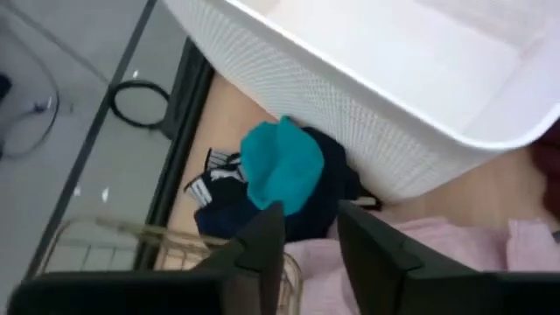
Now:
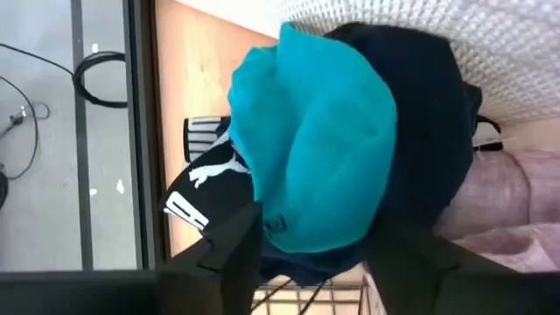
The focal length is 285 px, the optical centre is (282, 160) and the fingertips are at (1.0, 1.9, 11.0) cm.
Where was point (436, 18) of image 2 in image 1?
[342, 139]
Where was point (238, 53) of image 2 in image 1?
[255, 121]
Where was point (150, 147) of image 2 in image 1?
[180, 157]
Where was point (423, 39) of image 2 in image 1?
[338, 145]
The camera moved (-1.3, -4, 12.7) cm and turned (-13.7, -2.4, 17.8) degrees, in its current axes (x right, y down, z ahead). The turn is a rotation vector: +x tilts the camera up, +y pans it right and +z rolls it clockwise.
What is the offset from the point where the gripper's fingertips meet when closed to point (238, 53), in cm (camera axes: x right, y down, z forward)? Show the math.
Match in image 1: (255, 121)
Lens distortion: small
With the camera's turn undone = (255, 121) rotated by (13.7, 2.4, -17.8) degrees = (243, 58)
Disparity in x = 243 - 238 = 5 px, too small to triangulate
Depth by eye ≈ 23.9 cm
Right of the camera = (x - centre x) × depth / focal length = (238 - 282) × 23.9 / 285 = -3.7 cm
Down from the camera = (y - centre y) × depth / focal length = (53 - 160) × 23.9 / 285 = -9.0 cm
Offset = (right, down, depth) - fingertips = (-3.7, -9.0, 23.9) - (1.0, 1.9, 11.0) = (-4.7, -10.9, 12.9) cm
Between the fingers? no
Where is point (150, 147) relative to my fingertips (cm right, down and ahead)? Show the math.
Match in image 1: (180, 157)
Lens distortion: small
With the camera's turn undone = (180, 157) rotated by (13.7, 2.4, -17.8) degrees = (185, 119)
Disparity in x = 185 - 150 = 35 px
Pixels from centre = 185 - 282 = -97 px
Depth = (focal length × move right - pixels from centre × move ahead) / disparity = (285 × (-1.3) - (-97) × 12.7) / 35 = (-370.5 - (-1231.9)) / 35 = 861.4 / 35 = 24.6 cm
Right of the camera = (x - centre x) × depth / focal length = (150 - 282) × 24.6 / 285 = -11.4 cm
Down from the camera = (y - centre y) × depth / focal length = (147 - 160) × 24.6 / 285 = -1.1 cm
Offset = (right, down, depth) - fingertips = (-11.4, -1.1, 24.6) - (1.0, 1.9, 11.0) = (-12.4, -3.0, 13.6) cm
Between the fingers? no
